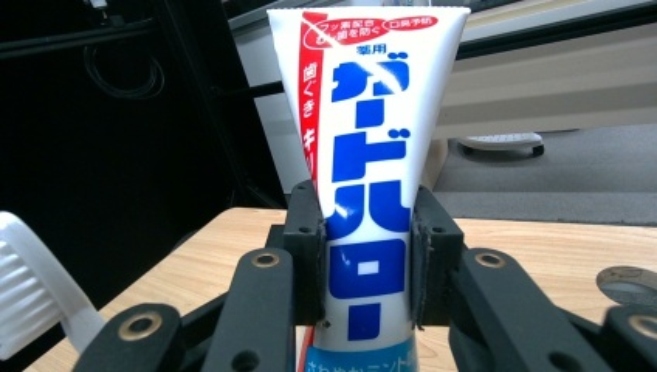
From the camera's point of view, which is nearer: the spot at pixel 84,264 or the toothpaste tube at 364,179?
The closer one is the toothpaste tube at 364,179.

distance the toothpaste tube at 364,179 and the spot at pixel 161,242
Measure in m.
Approximately 1.45 meters.

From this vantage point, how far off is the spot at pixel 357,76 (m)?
0.08 meters from the camera.

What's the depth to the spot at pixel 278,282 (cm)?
It's roughly 6 centimeters from the lens.

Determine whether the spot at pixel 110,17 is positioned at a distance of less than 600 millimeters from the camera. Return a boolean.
False

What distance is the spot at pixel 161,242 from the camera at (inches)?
About 53 inches from the camera.

